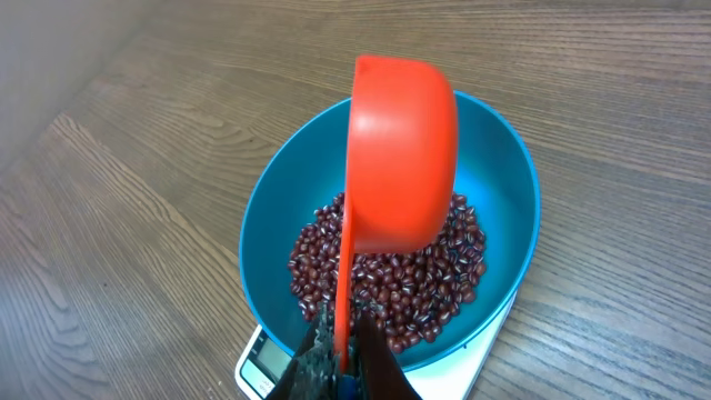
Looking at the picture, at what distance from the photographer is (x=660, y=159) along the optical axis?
24.4 centimetres

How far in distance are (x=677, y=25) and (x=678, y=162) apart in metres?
0.131

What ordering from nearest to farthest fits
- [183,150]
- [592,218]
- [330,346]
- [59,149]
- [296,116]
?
1. [330,346]
2. [592,218]
3. [296,116]
4. [183,150]
5. [59,149]

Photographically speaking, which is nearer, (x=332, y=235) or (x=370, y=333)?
(x=370, y=333)

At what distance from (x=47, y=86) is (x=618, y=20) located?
0.903m

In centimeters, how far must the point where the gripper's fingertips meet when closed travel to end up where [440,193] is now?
4.3

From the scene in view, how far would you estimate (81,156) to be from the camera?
58.3cm

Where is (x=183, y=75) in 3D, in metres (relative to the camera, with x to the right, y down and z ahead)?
(-0.272, -0.198, 0.578)

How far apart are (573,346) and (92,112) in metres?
0.783

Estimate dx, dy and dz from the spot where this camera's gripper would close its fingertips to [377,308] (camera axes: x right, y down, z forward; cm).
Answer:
(1.5, 3.0, 11.8)

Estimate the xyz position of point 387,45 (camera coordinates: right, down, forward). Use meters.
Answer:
(0.040, -0.177, 0.415)

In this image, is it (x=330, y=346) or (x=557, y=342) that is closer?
(x=330, y=346)

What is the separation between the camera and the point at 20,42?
636mm

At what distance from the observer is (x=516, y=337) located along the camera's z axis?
0.228 metres

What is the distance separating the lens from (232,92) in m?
0.496

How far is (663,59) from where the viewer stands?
277mm

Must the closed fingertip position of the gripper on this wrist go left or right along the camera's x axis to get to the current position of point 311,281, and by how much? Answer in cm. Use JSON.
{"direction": "left", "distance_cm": 2.5}

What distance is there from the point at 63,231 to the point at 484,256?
1.822 feet

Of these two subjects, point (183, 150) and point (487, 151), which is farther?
point (183, 150)

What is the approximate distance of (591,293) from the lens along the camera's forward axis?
0.733 ft

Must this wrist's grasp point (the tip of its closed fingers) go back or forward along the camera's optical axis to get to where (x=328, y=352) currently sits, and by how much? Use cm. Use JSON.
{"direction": "back", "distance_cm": 2.6}

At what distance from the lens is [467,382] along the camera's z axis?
0.208 m

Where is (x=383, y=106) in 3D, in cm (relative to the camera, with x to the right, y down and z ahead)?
(0.8, -2.3, 9.2)

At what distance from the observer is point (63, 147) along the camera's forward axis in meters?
0.626

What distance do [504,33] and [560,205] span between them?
19.4 cm

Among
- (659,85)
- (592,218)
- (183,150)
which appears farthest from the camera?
(183,150)

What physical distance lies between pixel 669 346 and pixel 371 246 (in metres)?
0.205
